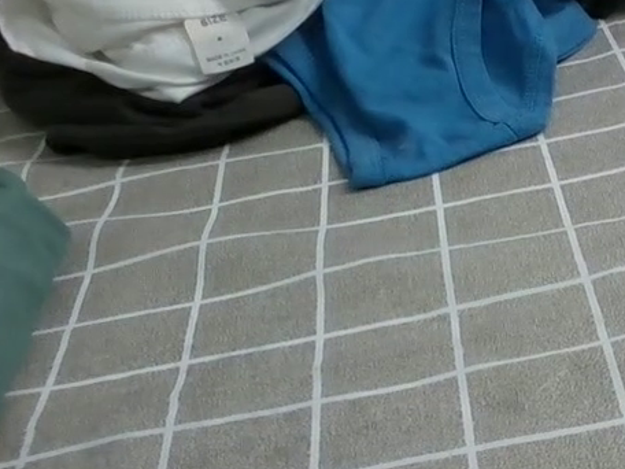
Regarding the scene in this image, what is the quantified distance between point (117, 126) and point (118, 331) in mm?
152

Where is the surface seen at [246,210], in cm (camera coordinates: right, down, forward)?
(-2.8, -1.0, 54.2)

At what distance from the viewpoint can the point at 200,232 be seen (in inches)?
21.12

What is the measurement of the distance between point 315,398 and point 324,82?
215mm

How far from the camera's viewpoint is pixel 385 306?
45.5 cm

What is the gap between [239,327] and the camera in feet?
1.528

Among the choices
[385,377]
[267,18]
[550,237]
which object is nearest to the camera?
[385,377]

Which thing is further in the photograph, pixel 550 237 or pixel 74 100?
pixel 74 100

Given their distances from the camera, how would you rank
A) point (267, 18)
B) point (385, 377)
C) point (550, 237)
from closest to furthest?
point (385, 377)
point (550, 237)
point (267, 18)

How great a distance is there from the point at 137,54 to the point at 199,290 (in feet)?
0.499

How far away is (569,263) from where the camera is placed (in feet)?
1.472

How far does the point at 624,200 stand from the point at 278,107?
7.58 inches

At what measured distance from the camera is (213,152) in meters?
0.598

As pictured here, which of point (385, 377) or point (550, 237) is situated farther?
point (550, 237)

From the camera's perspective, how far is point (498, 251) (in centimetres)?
46.8

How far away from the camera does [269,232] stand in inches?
20.59

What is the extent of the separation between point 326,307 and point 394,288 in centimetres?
2.6

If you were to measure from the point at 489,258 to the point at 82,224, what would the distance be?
7.67 inches

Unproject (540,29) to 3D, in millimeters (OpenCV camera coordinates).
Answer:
(104, -94, 567)

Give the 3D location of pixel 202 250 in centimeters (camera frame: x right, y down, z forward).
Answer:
(-4.5, 0.7, 52.2)

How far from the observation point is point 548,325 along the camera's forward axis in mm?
421

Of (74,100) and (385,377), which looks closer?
(385,377)

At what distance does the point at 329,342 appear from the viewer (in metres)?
0.443
